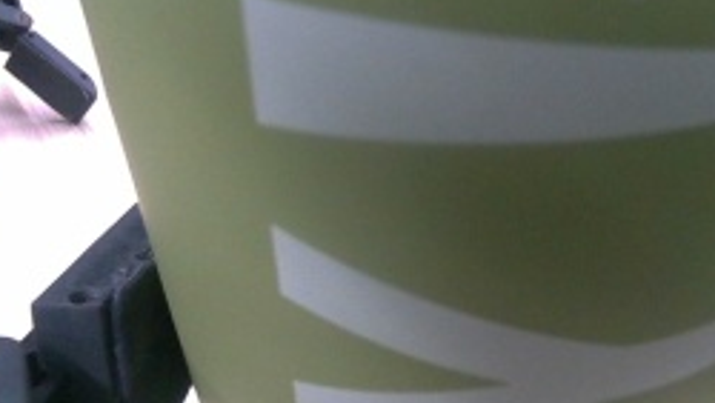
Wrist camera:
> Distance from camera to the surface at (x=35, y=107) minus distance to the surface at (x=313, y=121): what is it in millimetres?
Approx. 265 mm
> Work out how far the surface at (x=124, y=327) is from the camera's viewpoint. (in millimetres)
Approx. 69 mm
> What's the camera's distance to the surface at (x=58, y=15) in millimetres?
Approx. 396 mm
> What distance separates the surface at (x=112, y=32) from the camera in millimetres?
Approx. 45 mm
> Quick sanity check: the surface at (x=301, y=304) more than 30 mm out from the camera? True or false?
True
